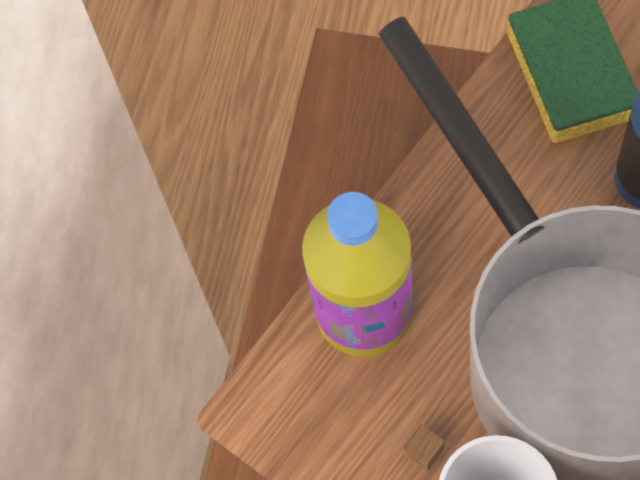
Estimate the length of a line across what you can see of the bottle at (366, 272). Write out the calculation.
Physical size ≈ 6.6 cm
Edge pixels: (308, 281), (411, 266)
Apparent size = √((411 − 308)² + (281 − 266)²) = 104 px
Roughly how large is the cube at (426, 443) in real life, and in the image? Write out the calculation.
Physical size ≈ 2.3 cm
Edge pixels: (413, 461), (434, 434)
Apparent size = √((434 − 413)² + (461 − 434)²) = 34 px
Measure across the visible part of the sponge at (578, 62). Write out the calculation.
Physical size ≈ 7.1 cm
Edge pixels: (528, 84), (617, 47)
Apparent size = √((617 − 528)² + (84 − 47)²) = 96 px
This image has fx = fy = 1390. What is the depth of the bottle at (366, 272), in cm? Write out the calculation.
Depth = focal length × physical size / apparent size = 1390 × 6.6 / 104 = 88.2 cm
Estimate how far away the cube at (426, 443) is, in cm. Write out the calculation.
Depth = focal length × physical size / apparent size = 1390 × 2.3 / 34 = 94.0 cm
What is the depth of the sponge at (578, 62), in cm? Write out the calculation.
Depth = focal length × physical size / apparent size = 1390 × 7.1 / 96 = 102.8 cm
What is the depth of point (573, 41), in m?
1.032
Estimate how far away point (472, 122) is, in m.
0.920
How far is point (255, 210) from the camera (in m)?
2.076
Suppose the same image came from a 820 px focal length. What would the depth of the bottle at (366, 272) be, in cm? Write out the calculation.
Depth = focal length × physical size / apparent size = 820 × 6.6 / 104 = 52.0 cm
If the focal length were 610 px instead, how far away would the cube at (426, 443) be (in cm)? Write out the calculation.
Depth = focal length × physical size / apparent size = 610 × 2.3 / 34 = 41.3 cm
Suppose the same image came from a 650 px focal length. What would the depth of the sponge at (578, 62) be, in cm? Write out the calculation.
Depth = focal length × physical size / apparent size = 650 × 7.1 / 96 = 48.1 cm
